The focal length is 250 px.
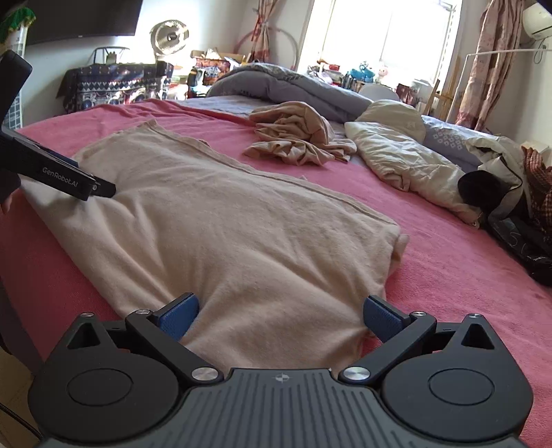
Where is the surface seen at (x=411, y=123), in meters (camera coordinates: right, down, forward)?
(0.514, -0.455, 0.858)

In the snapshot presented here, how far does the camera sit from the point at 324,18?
6.966ft

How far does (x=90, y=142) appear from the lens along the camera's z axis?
31.9 centimetres

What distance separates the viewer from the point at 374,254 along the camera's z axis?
0.196 meters

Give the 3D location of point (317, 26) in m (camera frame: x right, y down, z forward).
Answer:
(0.399, -2.321, 2.105)

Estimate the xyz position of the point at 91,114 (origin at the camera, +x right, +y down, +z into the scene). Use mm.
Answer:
(-455, -295, 440)

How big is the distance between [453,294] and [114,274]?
0.306 meters

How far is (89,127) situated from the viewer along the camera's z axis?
0.378m

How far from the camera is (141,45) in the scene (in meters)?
1.280

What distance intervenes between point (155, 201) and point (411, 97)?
104.32 inches

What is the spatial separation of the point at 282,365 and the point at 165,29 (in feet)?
5.860

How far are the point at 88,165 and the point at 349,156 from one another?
52.3 cm

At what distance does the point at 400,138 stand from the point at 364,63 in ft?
8.196

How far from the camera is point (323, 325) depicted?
14.6cm

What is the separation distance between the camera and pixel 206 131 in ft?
1.600

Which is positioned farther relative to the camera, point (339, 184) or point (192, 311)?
point (339, 184)

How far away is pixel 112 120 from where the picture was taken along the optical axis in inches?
17.81

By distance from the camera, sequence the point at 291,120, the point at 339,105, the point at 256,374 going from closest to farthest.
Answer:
1. the point at 256,374
2. the point at 291,120
3. the point at 339,105

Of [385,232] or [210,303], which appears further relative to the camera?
[385,232]

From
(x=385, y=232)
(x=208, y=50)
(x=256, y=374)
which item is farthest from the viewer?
(x=208, y=50)

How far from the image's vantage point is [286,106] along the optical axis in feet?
1.796

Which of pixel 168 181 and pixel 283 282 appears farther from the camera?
pixel 168 181

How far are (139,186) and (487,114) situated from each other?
2.471 m
